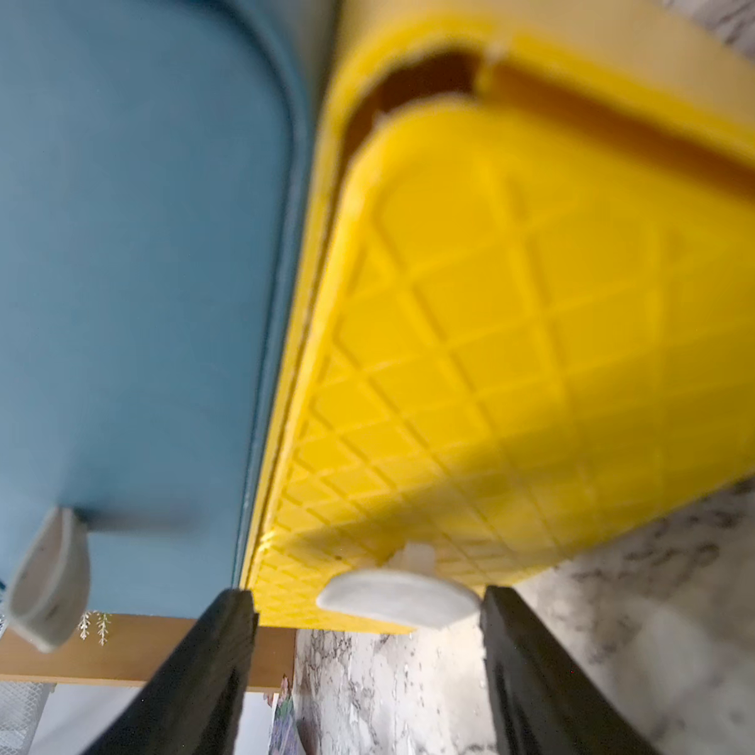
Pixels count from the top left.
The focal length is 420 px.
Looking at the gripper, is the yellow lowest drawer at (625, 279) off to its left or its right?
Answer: Right
